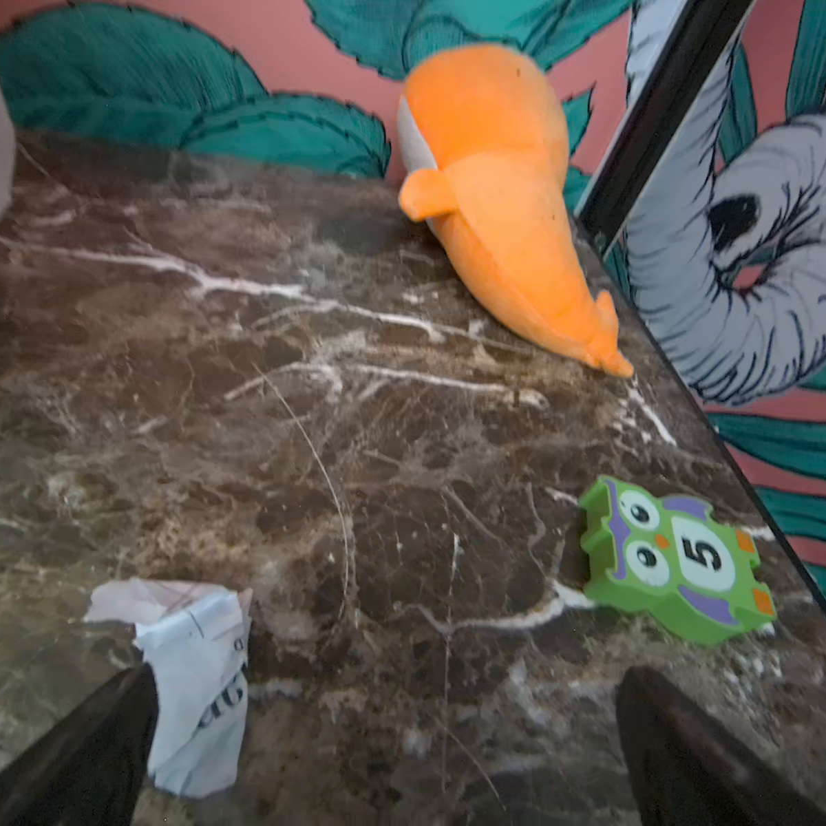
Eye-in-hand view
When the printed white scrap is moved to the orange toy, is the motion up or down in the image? up
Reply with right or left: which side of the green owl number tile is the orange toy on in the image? left
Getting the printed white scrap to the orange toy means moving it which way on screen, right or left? right
